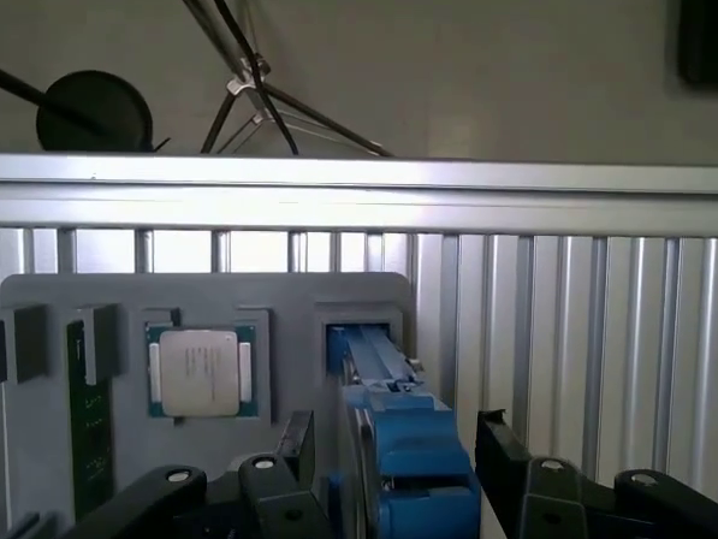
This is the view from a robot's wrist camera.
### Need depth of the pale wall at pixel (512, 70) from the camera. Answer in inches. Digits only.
42.2

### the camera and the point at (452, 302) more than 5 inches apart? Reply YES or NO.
YES.

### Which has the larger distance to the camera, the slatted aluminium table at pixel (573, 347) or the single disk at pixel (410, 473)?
slatted aluminium table

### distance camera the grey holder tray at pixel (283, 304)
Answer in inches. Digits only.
9.4

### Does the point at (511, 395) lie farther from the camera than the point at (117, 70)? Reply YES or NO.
NO.

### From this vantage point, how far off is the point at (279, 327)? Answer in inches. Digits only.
9.4

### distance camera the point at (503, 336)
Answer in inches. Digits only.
10.1

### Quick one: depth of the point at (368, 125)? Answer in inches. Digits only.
41.2

